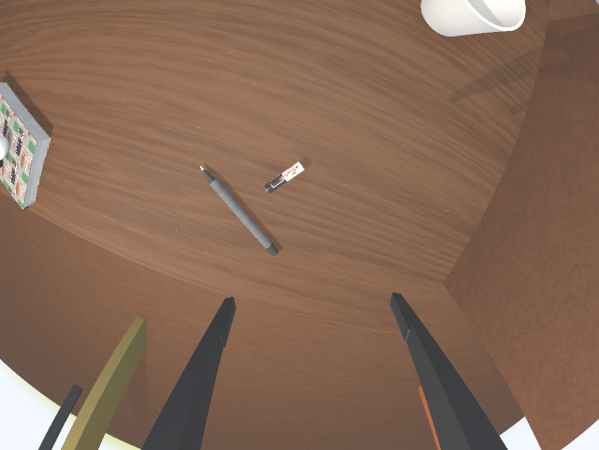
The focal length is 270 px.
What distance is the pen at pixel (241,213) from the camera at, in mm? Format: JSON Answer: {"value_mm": 278}
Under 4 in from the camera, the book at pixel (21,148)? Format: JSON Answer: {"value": false}
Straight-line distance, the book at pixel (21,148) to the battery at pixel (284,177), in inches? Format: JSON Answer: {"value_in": 15.2}
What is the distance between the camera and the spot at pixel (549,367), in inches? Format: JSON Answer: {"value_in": 10.3}
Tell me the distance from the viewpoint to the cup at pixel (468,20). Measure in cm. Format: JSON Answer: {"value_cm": 14.1}
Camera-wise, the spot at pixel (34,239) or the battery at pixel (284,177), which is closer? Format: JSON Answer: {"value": "battery at pixel (284,177)"}
